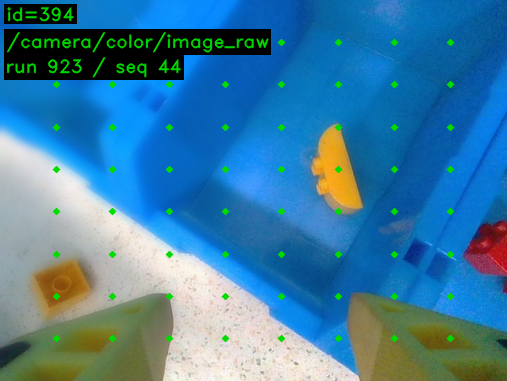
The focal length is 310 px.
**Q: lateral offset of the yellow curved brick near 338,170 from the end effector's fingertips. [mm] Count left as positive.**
-56

